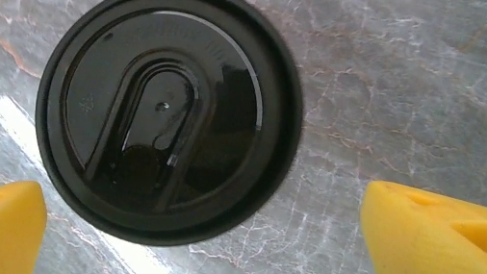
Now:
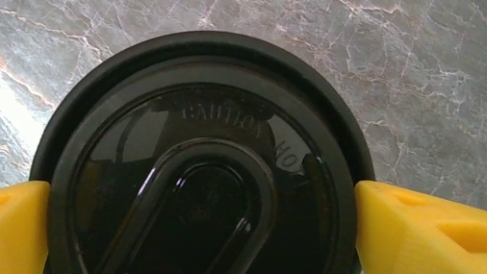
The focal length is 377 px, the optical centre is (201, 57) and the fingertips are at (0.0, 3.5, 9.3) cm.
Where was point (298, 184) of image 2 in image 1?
[228, 70]
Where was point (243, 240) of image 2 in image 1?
[195, 117]
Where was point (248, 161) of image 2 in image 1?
[187, 60]
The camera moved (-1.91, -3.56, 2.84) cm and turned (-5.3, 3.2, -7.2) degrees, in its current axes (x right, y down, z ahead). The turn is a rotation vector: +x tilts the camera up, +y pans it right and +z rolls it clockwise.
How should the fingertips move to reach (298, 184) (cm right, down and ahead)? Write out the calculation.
In image 1: (228, 70)
Lens distortion: small
With the camera's turn undone = (228, 70) rotated by (5.3, -3.2, 7.2) degrees = (207, 37)
Parallax in y = 37 − 184 = -147 px
Pixels from centre = 37 − 57 = -20 px
Depth = (focal length × move down − pixels from centre × move ahead) ÷ parallax = (377 × (-3.56) − (-20) × 2.84) ÷ (-147) = (-1342.12 − (-56.8)) ÷ (-147) = -1285.32 ÷ (-147) = 8.7 cm
Right of the camera = (x − centre x) × depth ÷ focal length = (298 − 201) × 8.7 ÷ 377 = 2.2 cm
Down from the camera = (y − centre y) × depth ÷ focal length = (184 − 57) × 8.7 ÷ 377 = 2.9 cm
From the fingertips = (right, down, depth) − fingertips = (2.2, 2.9, 8.7) − (0.0, 3.5, 9.3) = (2.2, -0.6, -0.6) cm
Is that point where the fingertips would close? maybe
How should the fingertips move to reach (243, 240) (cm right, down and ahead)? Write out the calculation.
In image 1: (195, 117)
Lens distortion: small
With the camera's turn undone = (195, 117) rotated by (5.3, -3.2, 7.2) degrees = (169, 79)
Parallax in y = 79 − 240 = -161 px
Pixels from centre = 79 − 57 = 22 px
Depth = (focal length × move down − pixels from centre × move ahead) ÷ parallax = (377 × (-3.56) − 22 × 2.84) ÷ (-161) = (-1342.12 − 62.48) ÷ (-161) = -1404.6 ÷ (-161) = 8.7 cm
Right of the camera = (x − centre x) × depth ÷ focal length = (243 − 201) × 8.7 ÷ 377 = 1.0 cm
Down from the camera = (y − centre y) × depth ÷ focal length = (240 − 57) × 8.7 ÷ 377 = 4.2 cm
From the fingertips = (right, down, depth) − fingertips = (1.0, 4.2, 8.7) − (0.0, 3.5, 9.3) = (1.0, 0.7, -0.6) cm
Is that point where the fingertips would close? yes
